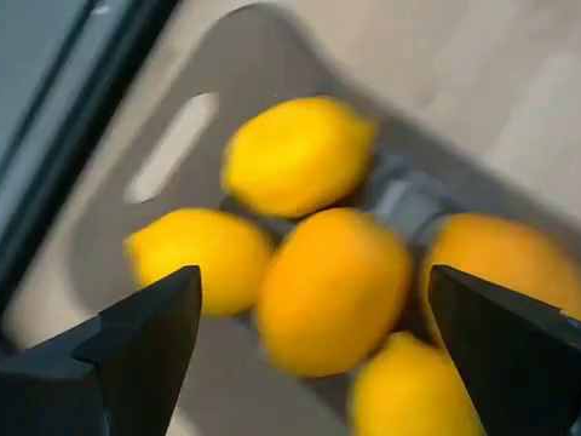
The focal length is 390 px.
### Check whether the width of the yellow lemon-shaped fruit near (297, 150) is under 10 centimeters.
yes

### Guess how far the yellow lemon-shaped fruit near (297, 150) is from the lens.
0.159 meters or so.

